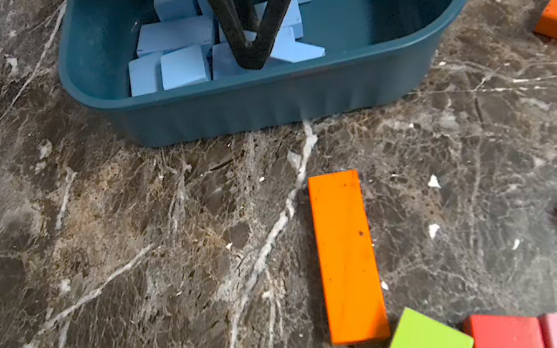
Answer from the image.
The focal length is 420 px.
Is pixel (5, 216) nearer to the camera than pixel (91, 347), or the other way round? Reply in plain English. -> Pixel (91, 347) sits closer.
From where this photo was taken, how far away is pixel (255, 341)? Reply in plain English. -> 228 millimeters from the camera.
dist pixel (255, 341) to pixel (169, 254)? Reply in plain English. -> 74 millimeters or so.
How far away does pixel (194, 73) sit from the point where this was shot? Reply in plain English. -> Close to 281 millimeters.
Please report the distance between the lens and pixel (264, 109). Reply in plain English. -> Close to 256 millimeters.
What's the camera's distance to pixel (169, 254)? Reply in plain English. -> It's roughly 258 millimeters from the lens.
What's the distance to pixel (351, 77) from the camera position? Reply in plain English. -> Close to 237 millimeters.
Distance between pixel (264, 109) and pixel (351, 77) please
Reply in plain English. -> Straight line: 53 millimeters.
